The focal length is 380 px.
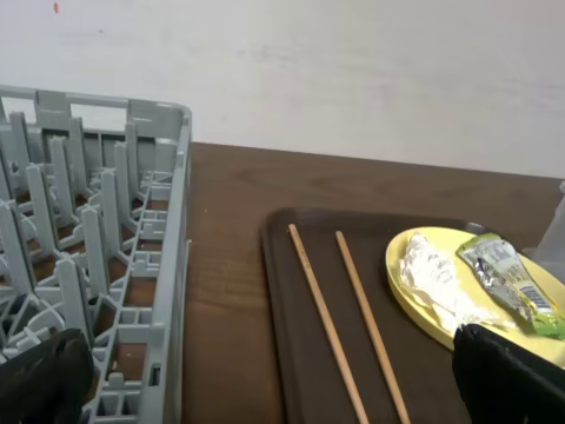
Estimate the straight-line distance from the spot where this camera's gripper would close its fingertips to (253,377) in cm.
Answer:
18.9

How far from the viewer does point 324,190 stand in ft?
1.728

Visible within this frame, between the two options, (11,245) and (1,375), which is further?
(11,245)

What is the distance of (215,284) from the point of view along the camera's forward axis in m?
0.337

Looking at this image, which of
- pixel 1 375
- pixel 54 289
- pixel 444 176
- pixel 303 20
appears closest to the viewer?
pixel 1 375

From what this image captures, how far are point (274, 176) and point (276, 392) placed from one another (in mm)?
329

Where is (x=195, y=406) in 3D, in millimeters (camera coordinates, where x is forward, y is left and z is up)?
(240, 55, -124)

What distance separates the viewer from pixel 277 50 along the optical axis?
542 mm

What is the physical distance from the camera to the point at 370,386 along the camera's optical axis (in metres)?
0.273

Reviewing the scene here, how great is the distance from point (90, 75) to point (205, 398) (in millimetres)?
476

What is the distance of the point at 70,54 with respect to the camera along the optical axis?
20.09 inches

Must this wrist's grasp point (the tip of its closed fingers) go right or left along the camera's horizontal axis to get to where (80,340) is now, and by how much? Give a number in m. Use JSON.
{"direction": "left", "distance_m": 0.045}

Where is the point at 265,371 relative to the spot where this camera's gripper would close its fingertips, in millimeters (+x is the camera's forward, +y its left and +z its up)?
(176, 8, -80)

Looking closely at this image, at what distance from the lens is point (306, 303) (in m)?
0.332

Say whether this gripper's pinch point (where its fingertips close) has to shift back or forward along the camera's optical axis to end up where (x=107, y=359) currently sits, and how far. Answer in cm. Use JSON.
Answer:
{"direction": "forward", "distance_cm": 14.3}

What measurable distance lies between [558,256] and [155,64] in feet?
1.800

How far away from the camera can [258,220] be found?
43.7 cm

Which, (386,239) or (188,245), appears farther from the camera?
(386,239)

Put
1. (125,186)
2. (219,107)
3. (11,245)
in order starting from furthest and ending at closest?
1. (219,107)
2. (125,186)
3. (11,245)

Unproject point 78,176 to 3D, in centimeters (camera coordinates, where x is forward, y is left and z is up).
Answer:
(40.9, 22.4, 3.9)

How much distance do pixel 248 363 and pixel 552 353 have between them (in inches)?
10.16

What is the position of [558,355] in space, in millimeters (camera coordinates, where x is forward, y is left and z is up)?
(327, -232, -120)

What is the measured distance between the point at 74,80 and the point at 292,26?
316 mm

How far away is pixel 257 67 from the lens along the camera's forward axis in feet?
1.807

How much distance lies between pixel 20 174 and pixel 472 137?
2.147 ft

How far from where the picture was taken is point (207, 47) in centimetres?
52.9

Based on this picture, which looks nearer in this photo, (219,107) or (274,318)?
(274,318)
